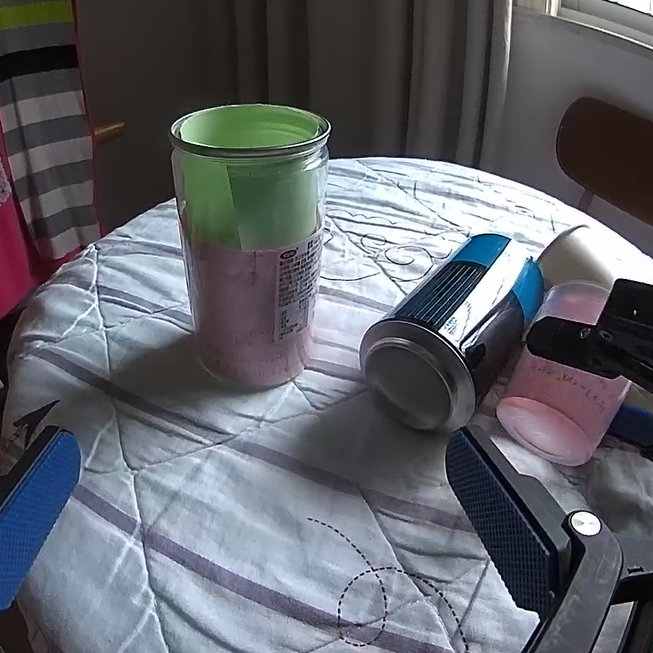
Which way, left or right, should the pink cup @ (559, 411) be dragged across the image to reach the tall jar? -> left
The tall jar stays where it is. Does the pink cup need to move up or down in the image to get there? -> up
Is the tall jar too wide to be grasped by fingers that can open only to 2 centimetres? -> yes
